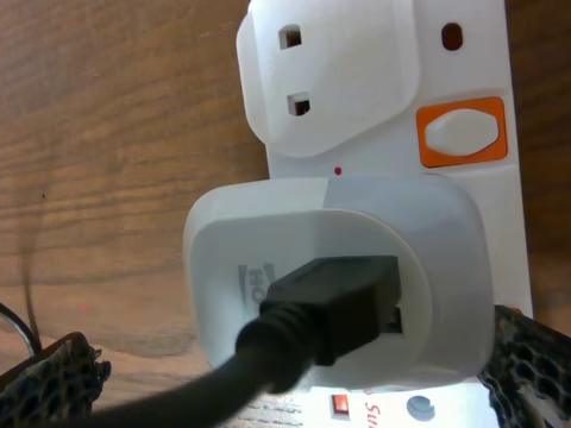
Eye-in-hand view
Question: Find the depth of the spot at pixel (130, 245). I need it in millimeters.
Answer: 167 millimeters

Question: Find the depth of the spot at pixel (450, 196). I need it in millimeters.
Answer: 75 millimeters

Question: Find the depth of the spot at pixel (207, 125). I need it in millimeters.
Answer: 147 millimeters

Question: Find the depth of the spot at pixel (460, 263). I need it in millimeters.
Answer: 71 millimeters

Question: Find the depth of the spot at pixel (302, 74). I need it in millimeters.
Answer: 102 millimeters

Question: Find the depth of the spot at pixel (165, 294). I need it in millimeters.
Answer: 163 millimeters

